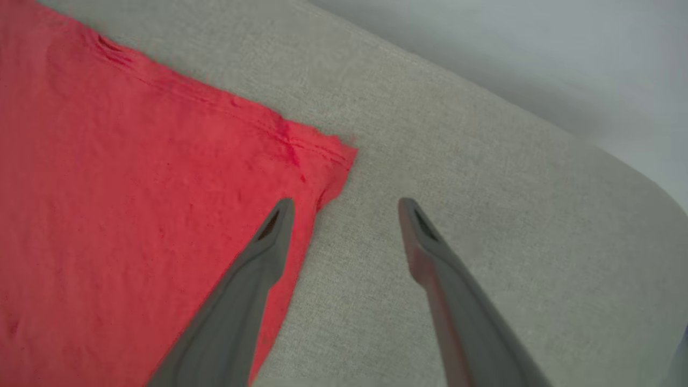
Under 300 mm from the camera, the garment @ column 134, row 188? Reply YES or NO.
YES
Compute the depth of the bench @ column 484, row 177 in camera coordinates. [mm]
216 mm
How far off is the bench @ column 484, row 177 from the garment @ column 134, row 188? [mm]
275 mm
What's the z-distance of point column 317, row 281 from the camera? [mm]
201 mm
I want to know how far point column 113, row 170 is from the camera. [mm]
192 mm
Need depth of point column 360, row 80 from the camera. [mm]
211 mm
